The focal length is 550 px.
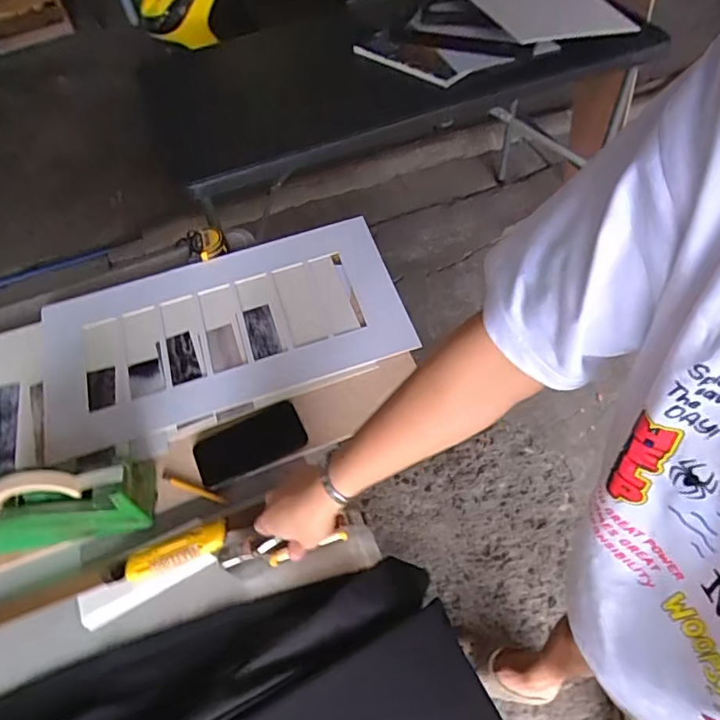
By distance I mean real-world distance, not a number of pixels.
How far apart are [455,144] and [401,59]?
3.438 ft

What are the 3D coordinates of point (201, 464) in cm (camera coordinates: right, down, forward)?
(-22.1, 14.6, 77.5)

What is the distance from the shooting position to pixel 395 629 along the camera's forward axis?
600 millimetres

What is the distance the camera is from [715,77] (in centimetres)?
24.1

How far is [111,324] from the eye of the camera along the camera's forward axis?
90.1 centimetres

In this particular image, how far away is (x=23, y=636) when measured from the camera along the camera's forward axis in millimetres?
663

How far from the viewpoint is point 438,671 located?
0.577 meters

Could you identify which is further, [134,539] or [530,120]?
[530,120]

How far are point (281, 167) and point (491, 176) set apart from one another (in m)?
1.302

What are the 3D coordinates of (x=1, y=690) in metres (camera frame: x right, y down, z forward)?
(-0.410, 0.379, 0.637)

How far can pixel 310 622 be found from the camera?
0.618 metres

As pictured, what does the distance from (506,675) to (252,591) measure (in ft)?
2.380

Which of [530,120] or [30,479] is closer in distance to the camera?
[30,479]

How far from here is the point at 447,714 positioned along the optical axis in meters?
0.560

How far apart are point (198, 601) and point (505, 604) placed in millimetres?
863

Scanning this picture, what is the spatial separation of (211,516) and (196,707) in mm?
212

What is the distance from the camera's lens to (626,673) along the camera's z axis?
450mm

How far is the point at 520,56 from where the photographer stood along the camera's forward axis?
4.072 ft

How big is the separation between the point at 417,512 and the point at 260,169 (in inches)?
35.93

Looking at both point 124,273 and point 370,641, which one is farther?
point 124,273

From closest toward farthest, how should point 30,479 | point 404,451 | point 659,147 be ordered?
point 659,147
point 404,451
point 30,479

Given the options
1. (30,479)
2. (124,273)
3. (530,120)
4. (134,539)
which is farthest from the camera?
(530,120)

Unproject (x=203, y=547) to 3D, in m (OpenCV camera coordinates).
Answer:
(-0.192, 0.229, 0.680)
